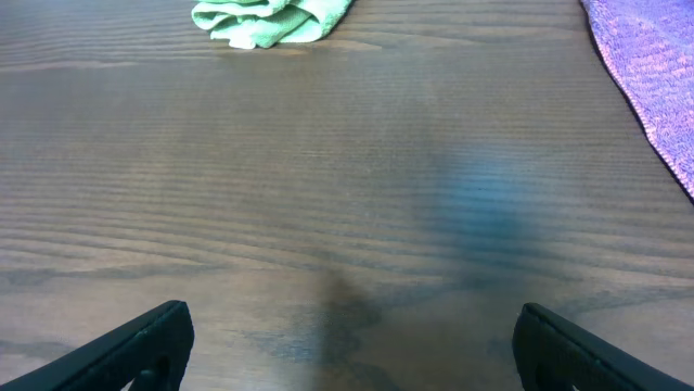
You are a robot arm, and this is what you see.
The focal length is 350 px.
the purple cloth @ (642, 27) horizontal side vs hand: right
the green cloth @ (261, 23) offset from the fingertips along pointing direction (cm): 24.5
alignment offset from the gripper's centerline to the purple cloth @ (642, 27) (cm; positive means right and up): [20.7, 7.1]
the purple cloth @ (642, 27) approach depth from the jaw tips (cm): 20.3
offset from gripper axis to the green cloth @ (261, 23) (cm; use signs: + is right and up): [-7.1, 7.3]
